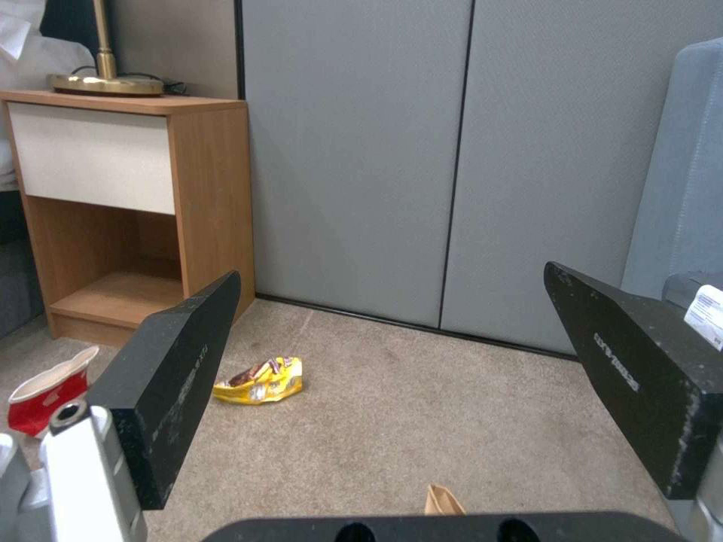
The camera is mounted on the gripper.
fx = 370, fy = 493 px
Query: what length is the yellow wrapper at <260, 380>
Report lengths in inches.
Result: Around 6.4 inches, longest side.
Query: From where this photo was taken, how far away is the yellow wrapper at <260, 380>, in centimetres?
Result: 74.0 centimetres.
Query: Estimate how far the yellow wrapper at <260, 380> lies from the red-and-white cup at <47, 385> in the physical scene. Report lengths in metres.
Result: Around 0.366 metres.
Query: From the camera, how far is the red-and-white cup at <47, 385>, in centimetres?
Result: That's 64.2 centimetres.
